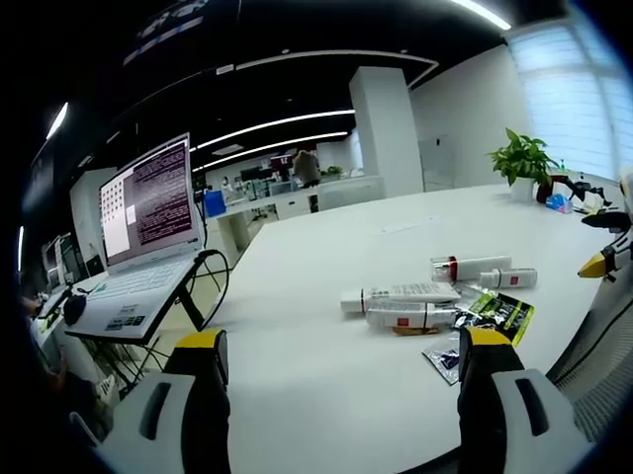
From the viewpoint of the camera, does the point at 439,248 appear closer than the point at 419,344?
No

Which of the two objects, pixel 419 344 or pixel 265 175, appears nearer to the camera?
pixel 419 344

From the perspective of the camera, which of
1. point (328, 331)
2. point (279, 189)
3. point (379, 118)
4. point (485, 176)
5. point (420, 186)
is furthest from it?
point (279, 189)

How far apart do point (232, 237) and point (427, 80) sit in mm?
3941

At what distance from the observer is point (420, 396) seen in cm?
15.8

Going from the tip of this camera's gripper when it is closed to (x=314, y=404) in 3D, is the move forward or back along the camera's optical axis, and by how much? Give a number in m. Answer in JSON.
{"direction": "forward", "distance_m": 0.049}

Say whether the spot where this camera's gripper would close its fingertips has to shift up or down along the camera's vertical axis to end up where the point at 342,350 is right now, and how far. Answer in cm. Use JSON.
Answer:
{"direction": "down", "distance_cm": 8.9}

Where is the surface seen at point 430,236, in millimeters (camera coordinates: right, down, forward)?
(264, -19, 551)

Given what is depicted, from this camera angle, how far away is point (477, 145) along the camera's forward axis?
2041mm

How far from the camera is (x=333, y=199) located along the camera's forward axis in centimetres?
133.0

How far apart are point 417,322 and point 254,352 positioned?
0.765 feet

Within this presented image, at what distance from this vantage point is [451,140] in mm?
2467

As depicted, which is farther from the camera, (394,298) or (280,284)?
(280,284)

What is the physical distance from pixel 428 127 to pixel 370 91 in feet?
4.117

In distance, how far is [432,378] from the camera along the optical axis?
17.5cm

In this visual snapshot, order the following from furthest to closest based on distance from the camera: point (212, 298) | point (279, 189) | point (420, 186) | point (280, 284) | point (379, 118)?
point (279, 189) > point (420, 186) > point (379, 118) > point (212, 298) > point (280, 284)

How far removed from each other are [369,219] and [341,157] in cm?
518.3

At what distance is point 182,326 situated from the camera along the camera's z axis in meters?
1.422

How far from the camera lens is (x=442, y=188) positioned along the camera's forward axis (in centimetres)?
301.3

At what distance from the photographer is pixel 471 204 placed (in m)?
0.817

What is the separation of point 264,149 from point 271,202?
3.481 meters

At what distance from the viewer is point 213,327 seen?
1.044 ft

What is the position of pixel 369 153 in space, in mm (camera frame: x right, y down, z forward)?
(465, -1296, 2808)

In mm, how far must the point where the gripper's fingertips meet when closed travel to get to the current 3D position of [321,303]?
240

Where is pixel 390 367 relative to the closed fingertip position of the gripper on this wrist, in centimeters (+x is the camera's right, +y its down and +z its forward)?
(6.4, 9.4, 8.2)

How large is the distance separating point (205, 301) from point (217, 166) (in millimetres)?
4526

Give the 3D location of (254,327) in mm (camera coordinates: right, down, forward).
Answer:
(-140, 143, 315)
